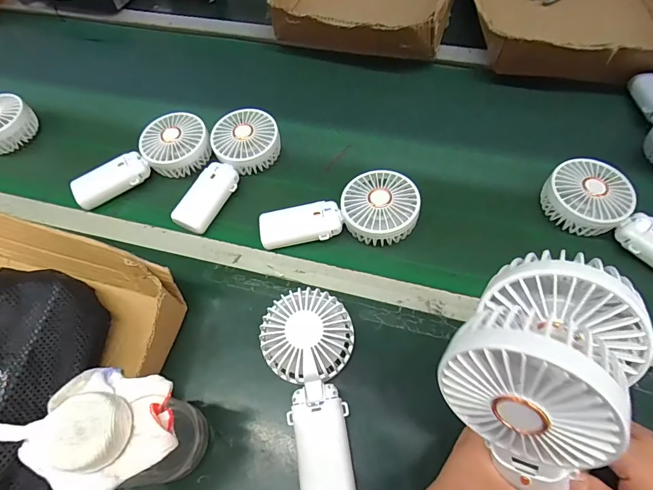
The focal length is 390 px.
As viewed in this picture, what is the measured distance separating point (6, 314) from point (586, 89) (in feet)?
2.509

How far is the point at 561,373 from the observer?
6.90 inches

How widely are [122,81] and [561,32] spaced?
78.8 cm

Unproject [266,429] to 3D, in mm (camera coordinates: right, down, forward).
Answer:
(-54, 168, 351)

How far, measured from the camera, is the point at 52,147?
595 mm

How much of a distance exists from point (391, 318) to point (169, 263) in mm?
254

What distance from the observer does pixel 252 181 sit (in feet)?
1.677

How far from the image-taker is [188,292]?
420 mm

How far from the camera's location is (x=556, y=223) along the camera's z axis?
0.451m

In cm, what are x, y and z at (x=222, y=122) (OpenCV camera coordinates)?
(-13.8, -16.2, 51.3)

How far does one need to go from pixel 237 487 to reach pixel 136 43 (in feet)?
2.541

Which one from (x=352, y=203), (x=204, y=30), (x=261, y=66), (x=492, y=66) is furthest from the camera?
(x=261, y=66)

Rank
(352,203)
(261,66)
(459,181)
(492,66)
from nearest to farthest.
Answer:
(352,203)
(459,181)
(492,66)
(261,66)

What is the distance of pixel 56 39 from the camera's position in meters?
0.725

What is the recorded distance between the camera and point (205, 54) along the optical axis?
0.766 metres

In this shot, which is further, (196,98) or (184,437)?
(196,98)

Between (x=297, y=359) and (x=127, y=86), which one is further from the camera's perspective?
(x=127, y=86)

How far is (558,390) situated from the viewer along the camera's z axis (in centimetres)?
18.2

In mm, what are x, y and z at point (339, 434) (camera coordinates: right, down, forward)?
(11, 160, 327)

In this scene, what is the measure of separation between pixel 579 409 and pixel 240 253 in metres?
0.354

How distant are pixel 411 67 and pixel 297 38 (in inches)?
7.59

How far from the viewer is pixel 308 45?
2.107 feet

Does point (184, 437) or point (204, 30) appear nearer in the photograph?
point (184, 437)
